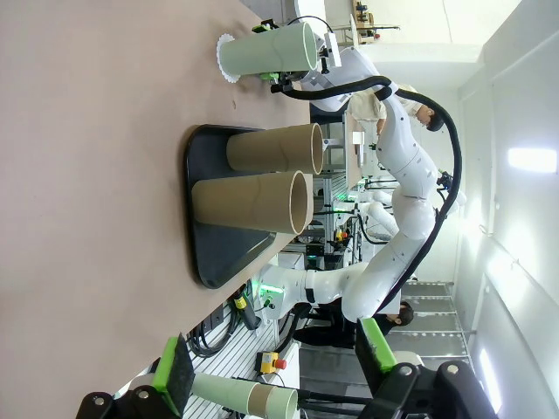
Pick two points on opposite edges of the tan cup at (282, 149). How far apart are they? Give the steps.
True size ≈ 16.1 cm
Edge pixels: (227, 149), (321, 149)
Apparent size = 321 - 227 = 94 px
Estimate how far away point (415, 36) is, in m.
3.741
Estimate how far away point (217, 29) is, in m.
0.489
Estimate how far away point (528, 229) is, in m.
2.857
